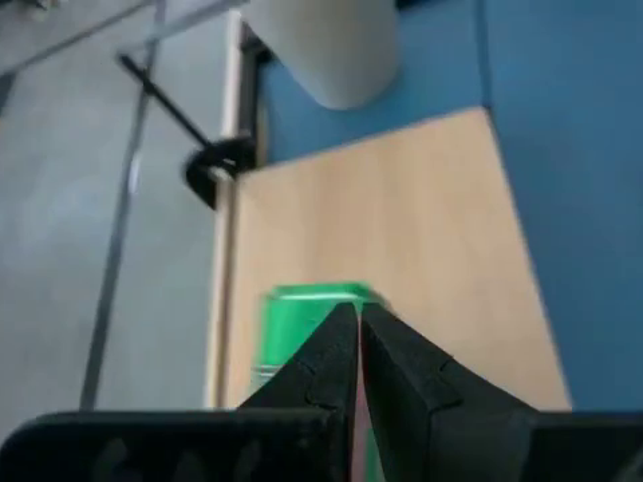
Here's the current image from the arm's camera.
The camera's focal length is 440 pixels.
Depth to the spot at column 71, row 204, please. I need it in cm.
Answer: about 189.9 cm
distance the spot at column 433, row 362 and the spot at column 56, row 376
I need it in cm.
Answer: about 177.4 cm
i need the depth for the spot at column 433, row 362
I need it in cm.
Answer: about 7.2 cm
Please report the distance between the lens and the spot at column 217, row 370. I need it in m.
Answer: about 0.302 m
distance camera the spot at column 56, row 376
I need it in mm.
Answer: about 1500 mm
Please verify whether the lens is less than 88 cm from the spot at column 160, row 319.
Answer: no
